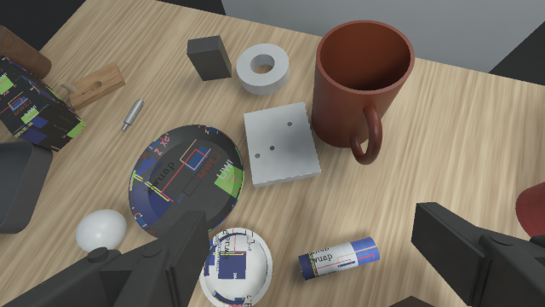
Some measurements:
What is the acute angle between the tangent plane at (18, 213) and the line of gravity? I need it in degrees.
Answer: 0
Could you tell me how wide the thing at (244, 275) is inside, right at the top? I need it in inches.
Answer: 2.5
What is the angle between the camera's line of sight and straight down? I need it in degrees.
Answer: 22
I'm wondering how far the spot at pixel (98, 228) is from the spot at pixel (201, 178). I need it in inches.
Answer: 4.1
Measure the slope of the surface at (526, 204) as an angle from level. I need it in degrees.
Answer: 83
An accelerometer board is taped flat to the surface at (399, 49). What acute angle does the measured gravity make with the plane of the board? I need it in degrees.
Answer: 0
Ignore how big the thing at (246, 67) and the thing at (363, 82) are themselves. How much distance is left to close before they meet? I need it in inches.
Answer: 2.0
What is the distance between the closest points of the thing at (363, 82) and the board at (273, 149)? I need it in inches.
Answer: 0.2
